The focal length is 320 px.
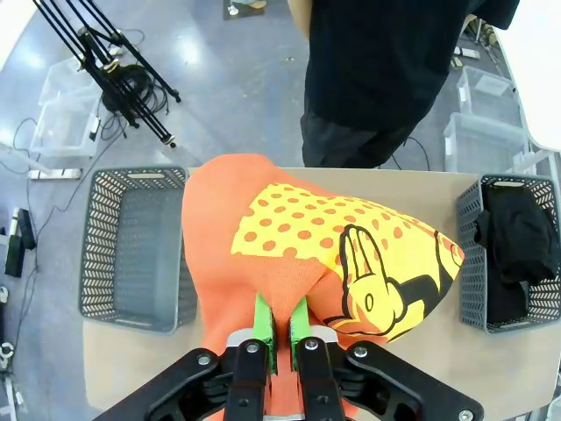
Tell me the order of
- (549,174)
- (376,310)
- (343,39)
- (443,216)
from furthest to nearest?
(549,174) → (443,216) → (343,39) → (376,310)

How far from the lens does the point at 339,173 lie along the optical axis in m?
0.654

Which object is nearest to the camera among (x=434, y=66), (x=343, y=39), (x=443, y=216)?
(x=343, y=39)

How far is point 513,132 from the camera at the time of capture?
1401 mm

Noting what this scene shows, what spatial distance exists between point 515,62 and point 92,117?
2.053 m

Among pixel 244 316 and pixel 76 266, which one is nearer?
pixel 244 316

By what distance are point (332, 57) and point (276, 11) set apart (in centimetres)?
170.0

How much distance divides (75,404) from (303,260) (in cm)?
209.0

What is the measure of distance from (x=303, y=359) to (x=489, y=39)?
253.7 cm

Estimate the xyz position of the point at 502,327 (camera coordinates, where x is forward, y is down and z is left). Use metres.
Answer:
(0.472, 0.222, -0.427)

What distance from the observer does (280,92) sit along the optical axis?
169.3cm

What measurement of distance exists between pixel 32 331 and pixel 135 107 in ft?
5.107

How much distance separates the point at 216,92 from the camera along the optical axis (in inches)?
67.91

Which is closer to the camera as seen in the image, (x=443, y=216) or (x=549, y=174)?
(x=443, y=216)

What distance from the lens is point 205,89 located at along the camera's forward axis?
1.737 m

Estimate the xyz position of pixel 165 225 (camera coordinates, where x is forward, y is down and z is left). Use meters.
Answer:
(0.654, 0.030, 0.247)

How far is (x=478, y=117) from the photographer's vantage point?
4.564 feet

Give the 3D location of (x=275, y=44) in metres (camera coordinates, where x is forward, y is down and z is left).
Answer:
(1.786, -1.041, 0.026)

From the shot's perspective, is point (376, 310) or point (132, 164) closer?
point (376, 310)

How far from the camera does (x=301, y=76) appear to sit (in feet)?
5.614

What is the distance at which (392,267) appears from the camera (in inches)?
5.22

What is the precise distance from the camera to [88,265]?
54.3 cm

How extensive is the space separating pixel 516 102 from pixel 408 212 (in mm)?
1731
